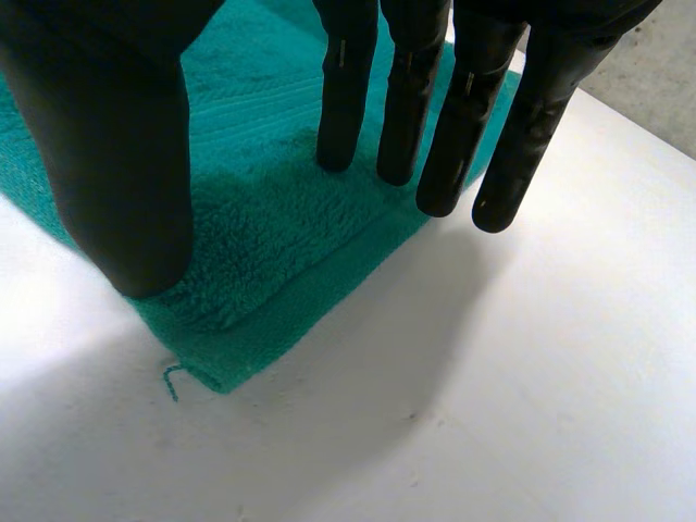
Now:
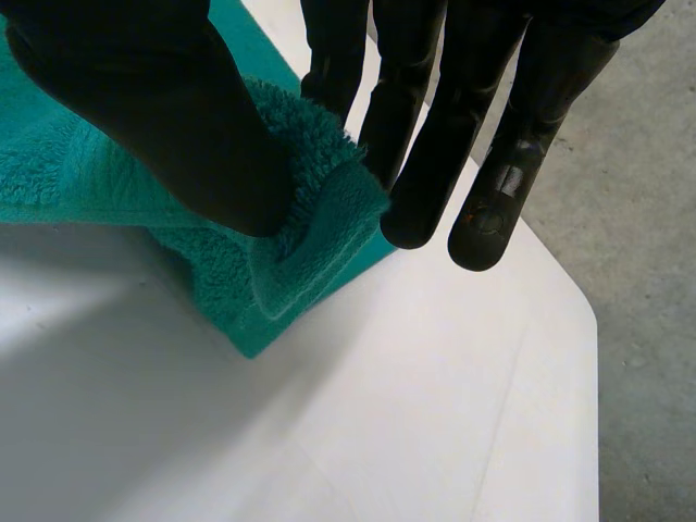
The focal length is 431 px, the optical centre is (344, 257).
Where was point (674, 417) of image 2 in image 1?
out of view
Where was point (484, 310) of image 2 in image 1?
out of view
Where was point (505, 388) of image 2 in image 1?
out of view
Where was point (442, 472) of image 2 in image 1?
out of view
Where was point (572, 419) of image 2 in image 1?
out of view
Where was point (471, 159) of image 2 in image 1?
[694, 161]
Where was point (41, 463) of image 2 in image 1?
out of view
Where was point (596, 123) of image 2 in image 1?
out of view
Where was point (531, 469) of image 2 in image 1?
out of view
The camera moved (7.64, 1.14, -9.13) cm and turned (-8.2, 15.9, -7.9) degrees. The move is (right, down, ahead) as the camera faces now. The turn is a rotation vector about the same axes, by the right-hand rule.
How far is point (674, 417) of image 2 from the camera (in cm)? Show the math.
Same point in image 1: out of view, so can't triangulate
Estimated depth ~ 65.6 cm
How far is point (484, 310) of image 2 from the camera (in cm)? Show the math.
Same point in image 1: out of view, so can't triangulate
Estimated depth ~ 40.3 cm
